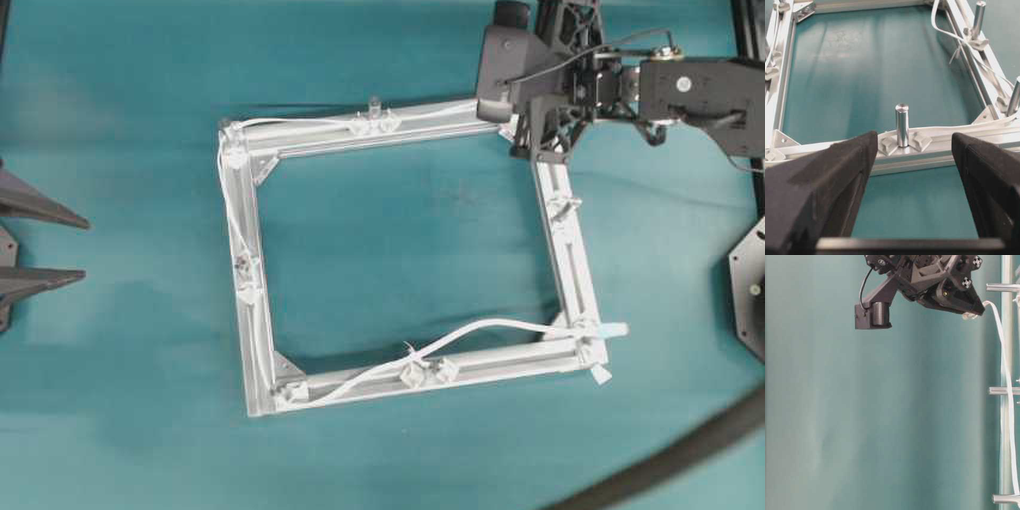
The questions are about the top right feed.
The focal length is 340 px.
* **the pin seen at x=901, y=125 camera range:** 32.3 cm.
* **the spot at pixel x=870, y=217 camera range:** 32.9 cm.
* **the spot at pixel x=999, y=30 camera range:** 53.3 cm.
